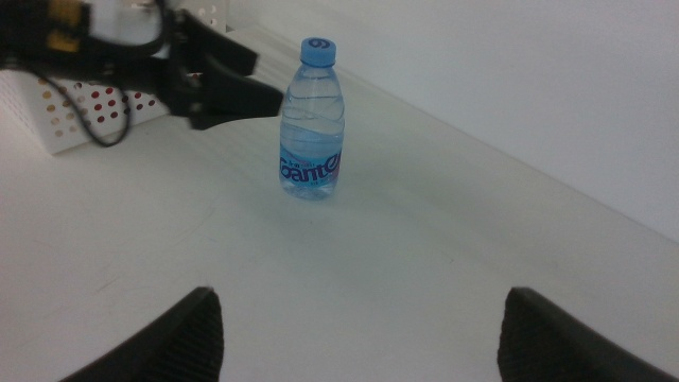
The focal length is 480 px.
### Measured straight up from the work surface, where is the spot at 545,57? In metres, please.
0.135

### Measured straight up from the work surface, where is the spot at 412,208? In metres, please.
0.000

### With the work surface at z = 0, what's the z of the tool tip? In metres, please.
0.257

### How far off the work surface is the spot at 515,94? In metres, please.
0.081

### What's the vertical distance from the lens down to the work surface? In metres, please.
0.357

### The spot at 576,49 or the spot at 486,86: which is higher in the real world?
spot at 576,49

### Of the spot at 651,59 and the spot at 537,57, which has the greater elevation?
spot at 651,59

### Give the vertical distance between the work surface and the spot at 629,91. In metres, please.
0.134

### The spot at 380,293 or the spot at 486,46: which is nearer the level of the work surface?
spot at 380,293

